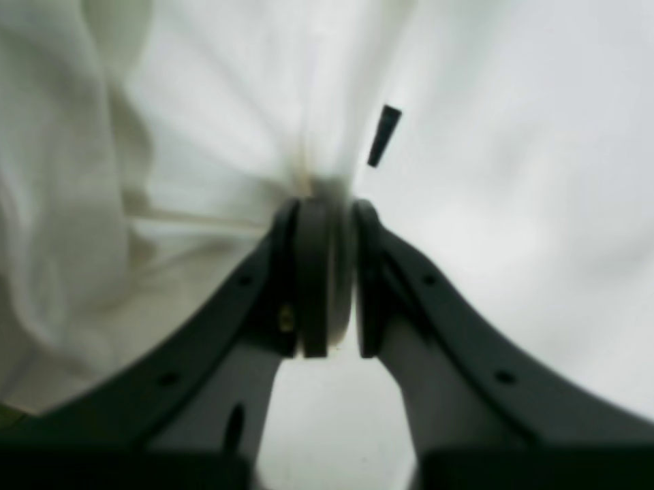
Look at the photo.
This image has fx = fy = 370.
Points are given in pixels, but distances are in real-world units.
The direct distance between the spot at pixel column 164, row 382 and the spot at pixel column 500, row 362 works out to 54 mm.
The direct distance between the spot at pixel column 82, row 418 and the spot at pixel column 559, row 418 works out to 65 mm.
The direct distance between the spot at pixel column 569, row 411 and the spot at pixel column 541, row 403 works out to 4 mm.
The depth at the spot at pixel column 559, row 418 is 49 mm.
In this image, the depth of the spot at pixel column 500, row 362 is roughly 60 mm.
